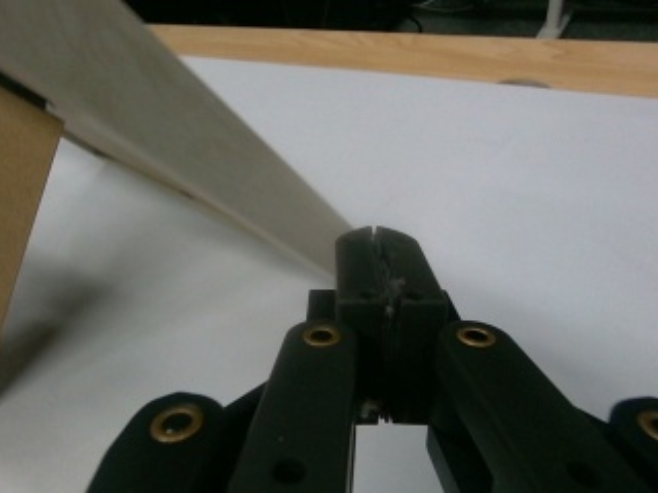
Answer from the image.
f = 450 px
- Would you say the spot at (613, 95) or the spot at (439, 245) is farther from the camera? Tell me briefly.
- The spot at (613, 95) is the more distant one.
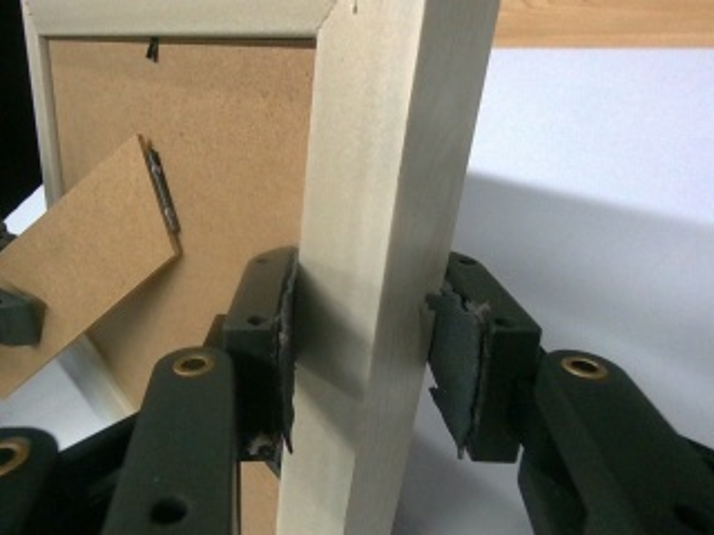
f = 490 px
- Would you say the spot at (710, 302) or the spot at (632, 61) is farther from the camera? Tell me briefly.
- The spot at (632, 61) is the more distant one.
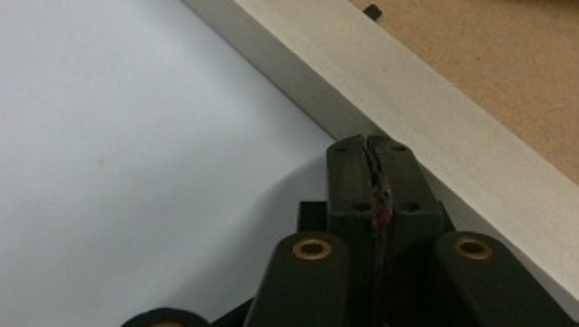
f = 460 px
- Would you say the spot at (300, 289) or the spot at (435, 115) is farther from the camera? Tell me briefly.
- The spot at (435, 115) is the more distant one.
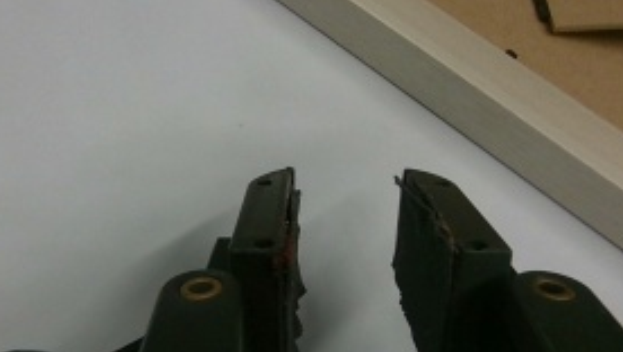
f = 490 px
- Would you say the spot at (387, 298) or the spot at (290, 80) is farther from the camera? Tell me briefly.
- The spot at (290, 80) is the more distant one.
